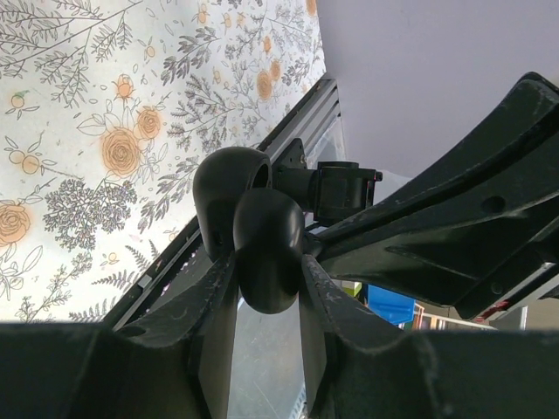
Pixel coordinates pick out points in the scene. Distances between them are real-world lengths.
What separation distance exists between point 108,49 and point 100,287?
0.197 metres

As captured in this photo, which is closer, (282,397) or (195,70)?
(195,70)

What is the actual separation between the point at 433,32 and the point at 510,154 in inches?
22.55

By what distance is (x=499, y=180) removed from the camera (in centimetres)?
15.2

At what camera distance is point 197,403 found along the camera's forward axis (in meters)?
0.066

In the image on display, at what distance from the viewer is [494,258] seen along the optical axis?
6.67 inches

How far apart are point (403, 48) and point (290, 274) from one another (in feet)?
2.165

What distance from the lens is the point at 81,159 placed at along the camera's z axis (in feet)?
0.946

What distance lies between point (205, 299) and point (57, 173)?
0.236 meters

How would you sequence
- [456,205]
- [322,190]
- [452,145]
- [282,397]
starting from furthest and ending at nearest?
[452,145], [282,397], [322,190], [456,205]

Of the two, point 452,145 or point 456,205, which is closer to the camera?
point 456,205

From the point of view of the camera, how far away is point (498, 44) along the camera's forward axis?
606mm

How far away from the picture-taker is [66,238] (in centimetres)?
28.3

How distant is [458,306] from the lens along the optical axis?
0.619 ft

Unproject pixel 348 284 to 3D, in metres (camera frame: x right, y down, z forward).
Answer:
(0.167, 0.180, 0.908)

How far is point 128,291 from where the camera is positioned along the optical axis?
0.343 metres

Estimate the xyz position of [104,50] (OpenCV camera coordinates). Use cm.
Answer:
(-14.1, -12.8, 29.8)
